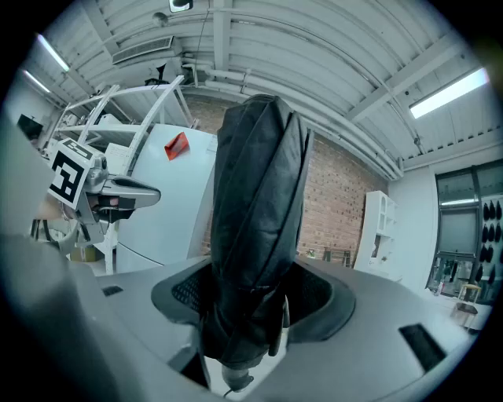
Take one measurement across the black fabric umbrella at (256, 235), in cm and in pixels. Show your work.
True size ≈ 6.3 cm
Endpoints: (211, 231), (297, 239)
Apparent size = sqrt((297 - 211)^2 + (239 - 231)^2) = 86 px
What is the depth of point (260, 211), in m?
0.072
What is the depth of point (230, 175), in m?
0.075
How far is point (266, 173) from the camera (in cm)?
7.1
